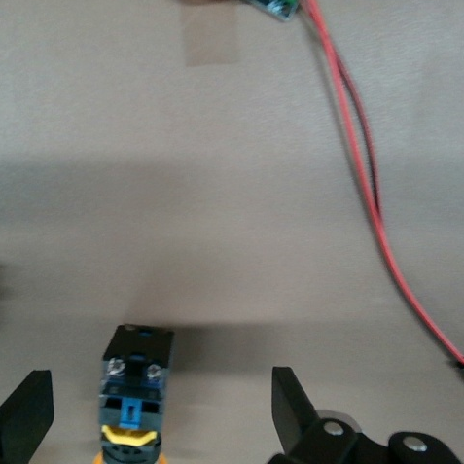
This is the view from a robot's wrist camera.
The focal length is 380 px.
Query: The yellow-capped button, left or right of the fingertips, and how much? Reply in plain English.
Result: The side-to-side move that centers the gripper on the yellow-capped button is 1.3cm left.
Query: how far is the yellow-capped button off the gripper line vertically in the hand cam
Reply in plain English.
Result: Relative to where the jaws point in the wrist view, the yellow-capped button is 0.2cm down.
